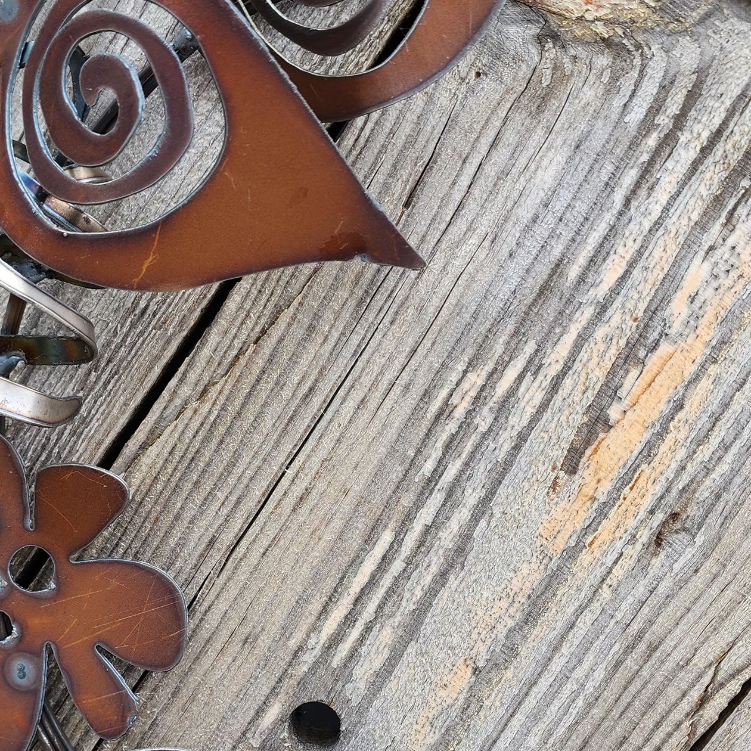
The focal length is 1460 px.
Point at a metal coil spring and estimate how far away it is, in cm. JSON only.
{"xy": [12, 347], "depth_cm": 33.0}
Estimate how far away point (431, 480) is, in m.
0.35
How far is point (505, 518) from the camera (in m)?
0.35
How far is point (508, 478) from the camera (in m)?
0.35
